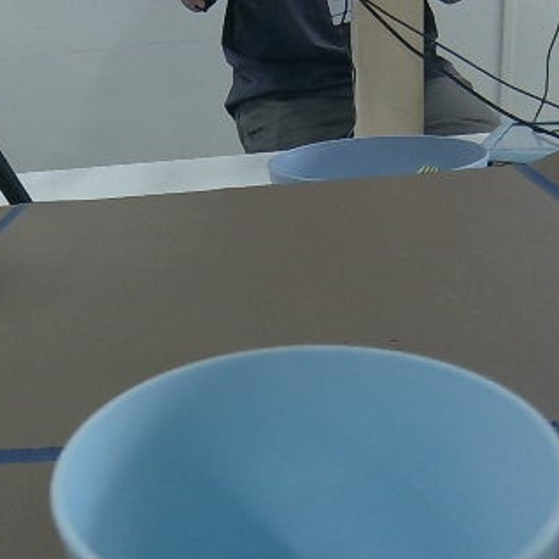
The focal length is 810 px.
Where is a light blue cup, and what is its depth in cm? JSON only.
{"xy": [240, 467], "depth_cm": 15.9}
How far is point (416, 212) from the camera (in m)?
0.542
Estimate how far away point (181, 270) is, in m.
0.483
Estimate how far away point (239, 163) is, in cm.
127.8
